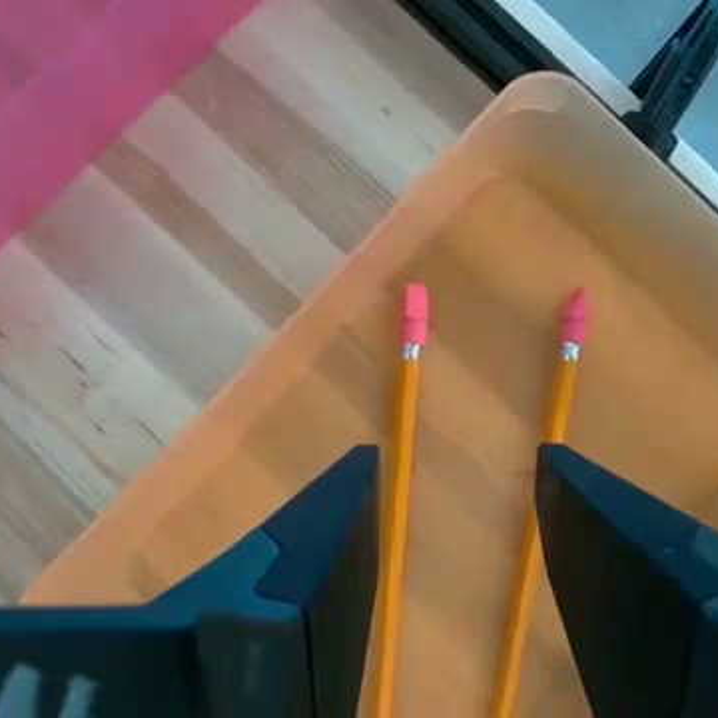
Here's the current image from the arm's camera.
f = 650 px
- Is it a move to the right to line the TCP up with the pencil at x=577, y=308?
A. No B. Yes
- B
- Going 40 centimeters along the direction the fingers point: short of the pencil at x=577, y=308 still?
A. No B. Yes
- A
